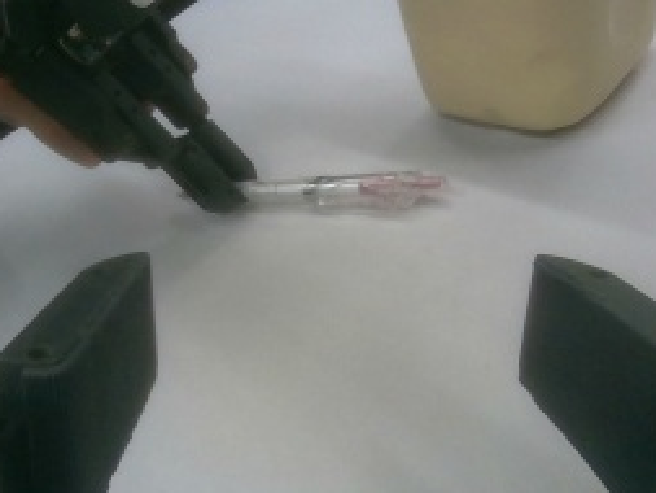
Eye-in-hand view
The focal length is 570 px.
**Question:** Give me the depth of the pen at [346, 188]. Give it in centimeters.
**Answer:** 26.0 centimeters

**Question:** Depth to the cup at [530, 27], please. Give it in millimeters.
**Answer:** 212 millimeters

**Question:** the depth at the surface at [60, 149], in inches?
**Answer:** 9.7 inches

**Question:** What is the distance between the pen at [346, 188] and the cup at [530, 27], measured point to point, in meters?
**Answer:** 0.097 meters

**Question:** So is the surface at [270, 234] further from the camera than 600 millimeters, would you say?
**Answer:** No

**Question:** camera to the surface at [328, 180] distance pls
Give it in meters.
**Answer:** 0.267 meters

